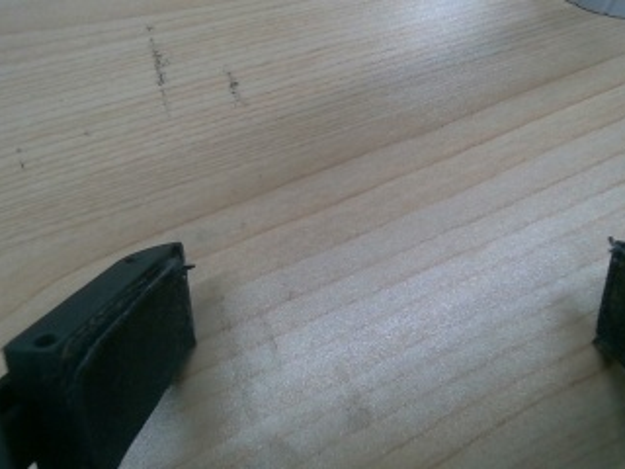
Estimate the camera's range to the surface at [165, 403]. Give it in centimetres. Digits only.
9.5
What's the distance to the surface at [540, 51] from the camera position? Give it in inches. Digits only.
5.2
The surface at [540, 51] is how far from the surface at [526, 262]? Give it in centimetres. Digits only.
7.6
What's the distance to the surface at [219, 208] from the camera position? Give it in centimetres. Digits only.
11.6
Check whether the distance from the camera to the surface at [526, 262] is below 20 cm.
yes
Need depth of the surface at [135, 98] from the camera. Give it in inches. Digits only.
5.4
